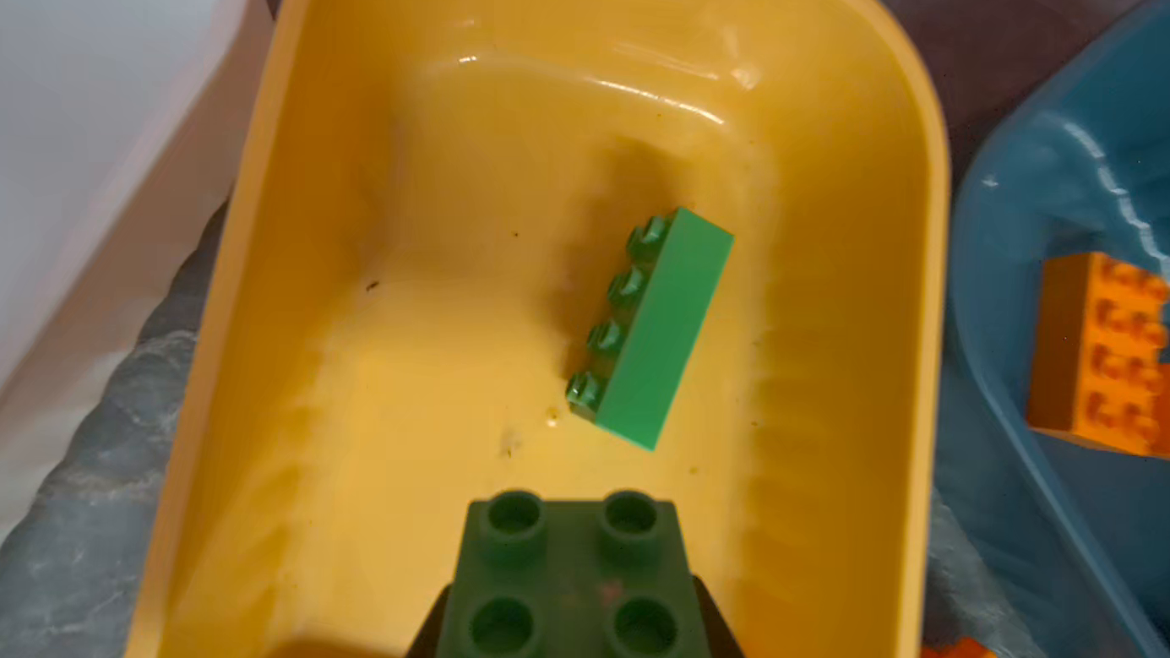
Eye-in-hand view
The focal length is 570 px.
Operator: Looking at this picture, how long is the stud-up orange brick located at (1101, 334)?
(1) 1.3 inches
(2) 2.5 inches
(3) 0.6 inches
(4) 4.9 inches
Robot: (2)
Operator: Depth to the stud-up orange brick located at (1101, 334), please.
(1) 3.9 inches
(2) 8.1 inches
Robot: (2)
